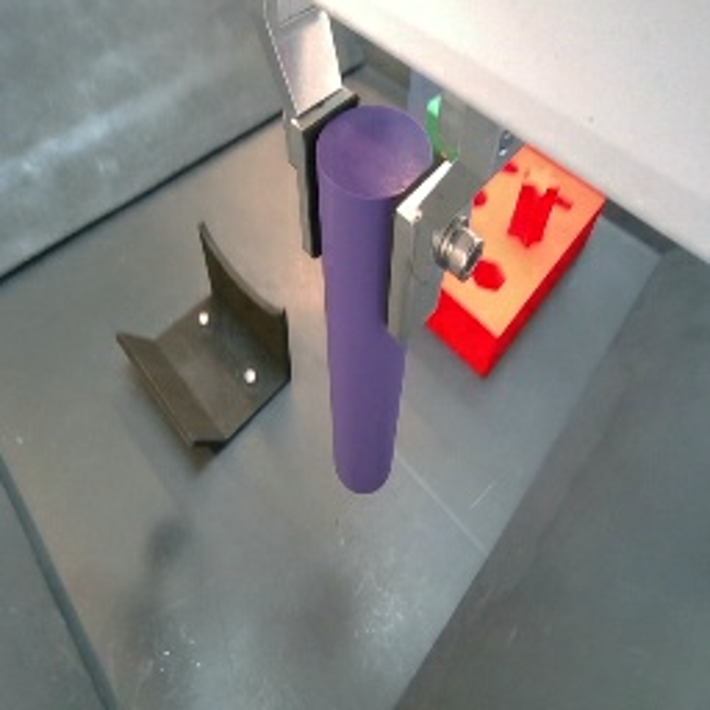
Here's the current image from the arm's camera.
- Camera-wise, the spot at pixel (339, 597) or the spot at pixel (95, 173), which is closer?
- The spot at pixel (339, 597), it seems.
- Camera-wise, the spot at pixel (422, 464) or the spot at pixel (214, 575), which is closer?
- The spot at pixel (214, 575), it seems.
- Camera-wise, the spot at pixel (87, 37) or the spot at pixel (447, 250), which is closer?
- The spot at pixel (447, 250), it seems.
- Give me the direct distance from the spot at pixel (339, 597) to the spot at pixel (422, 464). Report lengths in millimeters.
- My estimate is 111 millimeters.
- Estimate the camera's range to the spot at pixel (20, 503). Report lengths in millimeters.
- Depth: 350 millimeters.
